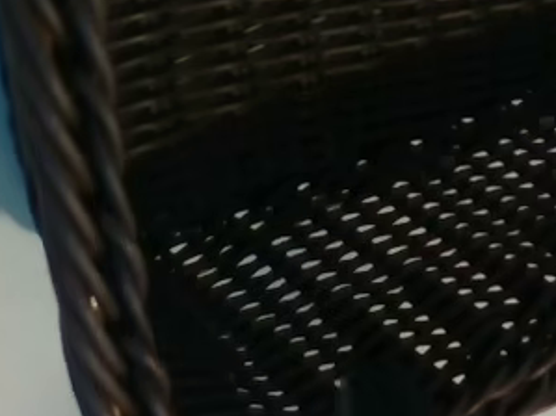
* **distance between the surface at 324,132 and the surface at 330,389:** 9.8 cm
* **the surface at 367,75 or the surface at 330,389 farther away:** the surface at 367,75
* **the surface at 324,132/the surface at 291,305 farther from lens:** the surface at 324,132
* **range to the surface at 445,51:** 33.3 cm
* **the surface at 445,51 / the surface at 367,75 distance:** 3.4 cm
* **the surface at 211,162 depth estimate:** 29.3 cm
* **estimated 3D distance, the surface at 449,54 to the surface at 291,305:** 11.6 cm
